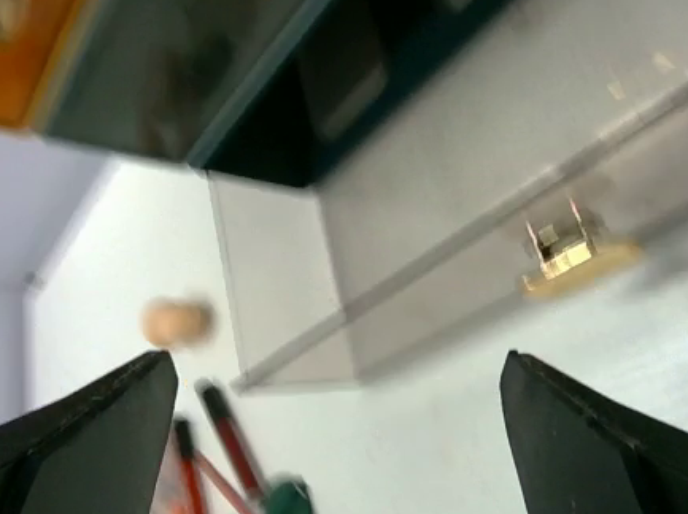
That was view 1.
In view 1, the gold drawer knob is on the right.
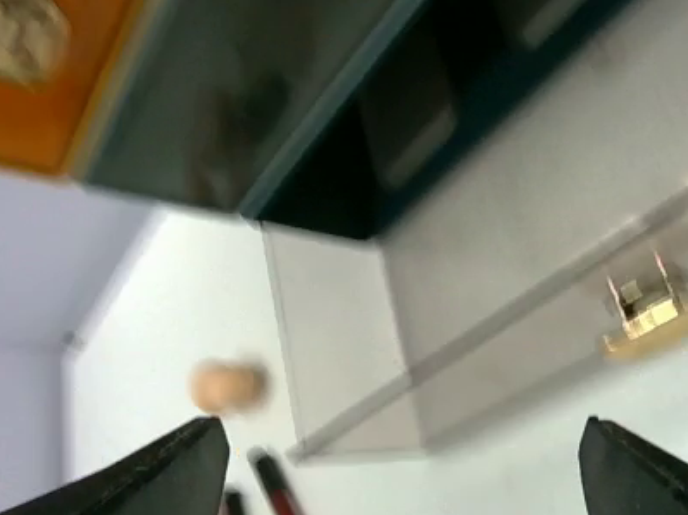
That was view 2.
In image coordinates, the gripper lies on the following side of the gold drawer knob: left.
